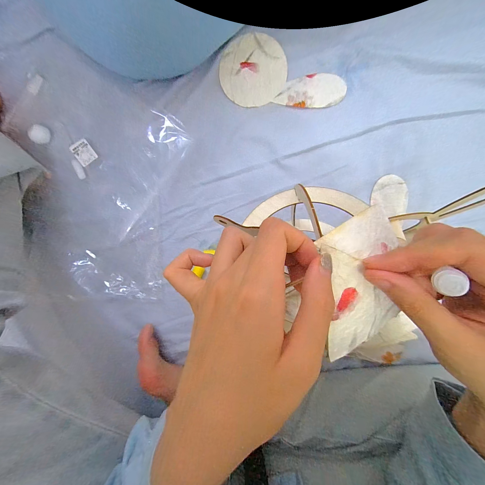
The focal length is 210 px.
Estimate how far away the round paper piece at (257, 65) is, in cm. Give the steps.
Edges: (251, 32), (251, 108)
Physical size ≈ 12.2 cm
Apparent size = 108 - 32 = 76 px
Distance from the camera = focal length × physical size / apparent size = 210 × 12.2 / 76 = 33.7 cm
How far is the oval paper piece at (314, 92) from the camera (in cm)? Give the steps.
Edges: (273, 99), (346, 93)
Physical size ≈ 11.8 cm
Apparent size = √((346 - 273)² + (99 - 93)²) = 73 px
Distance from the camera = focal length × physical size / apparent size = 210 × 11.8 / 73 = 33.9 cm
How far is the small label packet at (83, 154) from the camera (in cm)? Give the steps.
Edges: (75, 142), (91, 163)
Physical size ≈ 4.3 cm
Apparent size = √((91 - 75)² + (163 - 142)²) = 26 px
Distance from the camera = focal length × physical size / apparent size = 210 × 4.3 / 26 = 34.7 cm
